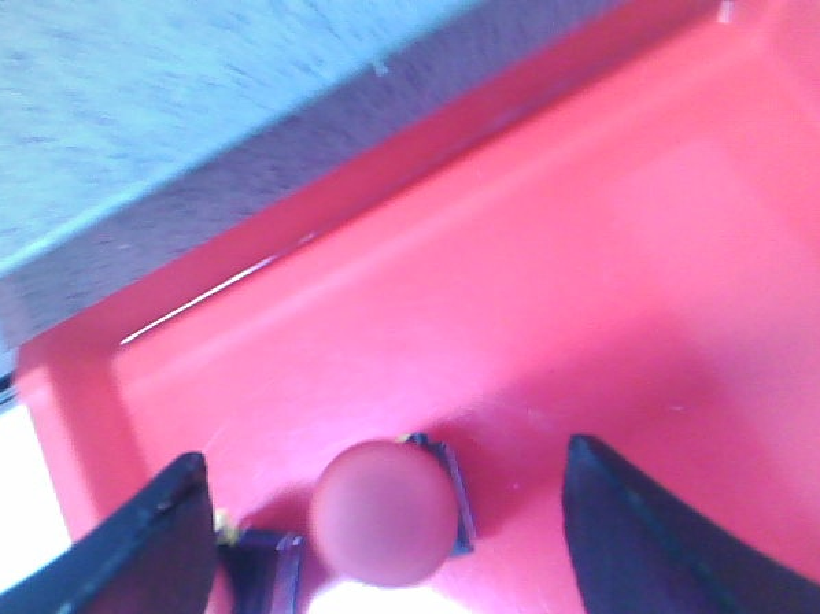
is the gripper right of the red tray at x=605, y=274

no

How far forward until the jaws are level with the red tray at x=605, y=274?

13.7 cm

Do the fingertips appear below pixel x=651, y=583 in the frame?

no

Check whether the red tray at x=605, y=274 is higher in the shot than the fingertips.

yes

